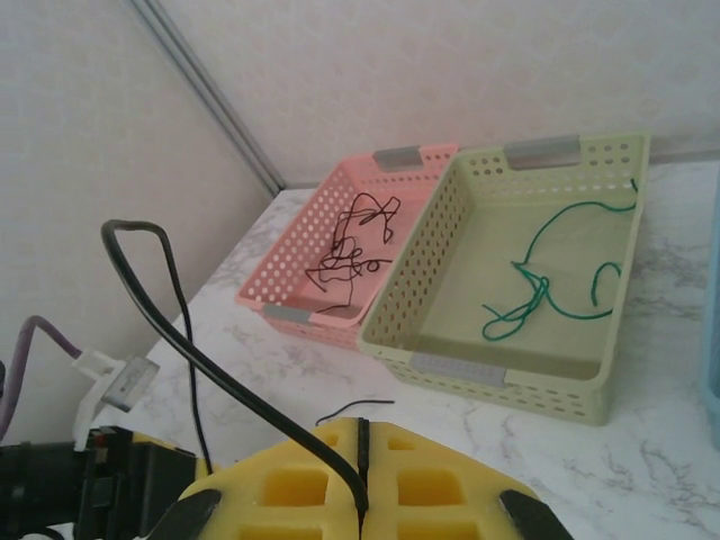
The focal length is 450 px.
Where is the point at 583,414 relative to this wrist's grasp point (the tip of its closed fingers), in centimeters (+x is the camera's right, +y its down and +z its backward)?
(16.9, 7.2, -24.2)

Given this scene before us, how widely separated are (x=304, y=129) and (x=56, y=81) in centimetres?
38.2

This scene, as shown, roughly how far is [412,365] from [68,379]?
0.613 meters

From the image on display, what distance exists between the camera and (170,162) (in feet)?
2.643

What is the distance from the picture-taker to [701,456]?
0.304m

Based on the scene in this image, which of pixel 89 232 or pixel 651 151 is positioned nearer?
pixel 651 151

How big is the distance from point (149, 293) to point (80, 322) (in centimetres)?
11.8

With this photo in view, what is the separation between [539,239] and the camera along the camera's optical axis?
499 mm

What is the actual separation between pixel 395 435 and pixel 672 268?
1.416ft

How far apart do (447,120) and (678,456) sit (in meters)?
0.483

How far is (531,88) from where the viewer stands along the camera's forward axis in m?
0.535

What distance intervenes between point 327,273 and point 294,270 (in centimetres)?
4.8

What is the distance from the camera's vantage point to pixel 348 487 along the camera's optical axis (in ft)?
0.213

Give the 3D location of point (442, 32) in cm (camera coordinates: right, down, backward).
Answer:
(9.9, -29.1, -53.1)

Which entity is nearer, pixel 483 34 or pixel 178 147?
pixel 483 34

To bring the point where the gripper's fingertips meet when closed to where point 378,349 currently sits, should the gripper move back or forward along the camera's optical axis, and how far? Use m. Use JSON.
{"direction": "forward", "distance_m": 0.298}

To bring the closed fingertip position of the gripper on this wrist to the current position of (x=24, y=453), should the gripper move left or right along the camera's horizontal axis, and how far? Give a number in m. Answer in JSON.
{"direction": "left", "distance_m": 0.225}

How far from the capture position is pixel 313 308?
603mm

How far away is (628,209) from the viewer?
1.531 feet

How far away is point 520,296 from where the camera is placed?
460mm

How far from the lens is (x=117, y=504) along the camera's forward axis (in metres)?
0.292

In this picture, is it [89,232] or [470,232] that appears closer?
[470,232]

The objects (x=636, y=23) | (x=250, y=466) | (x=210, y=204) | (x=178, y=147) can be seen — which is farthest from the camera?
(x=210, y=204)

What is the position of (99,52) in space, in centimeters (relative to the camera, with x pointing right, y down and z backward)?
(-41.5, -35.3, -70.1)

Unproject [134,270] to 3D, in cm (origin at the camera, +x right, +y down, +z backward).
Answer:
(-39.3, -0.5, -76.9)

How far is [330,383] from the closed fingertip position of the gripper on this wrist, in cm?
42.4

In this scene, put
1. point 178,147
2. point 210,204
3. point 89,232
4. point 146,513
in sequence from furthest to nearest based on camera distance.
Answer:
point 210,204 → point 178,147 → point 89,232 → point 146,513
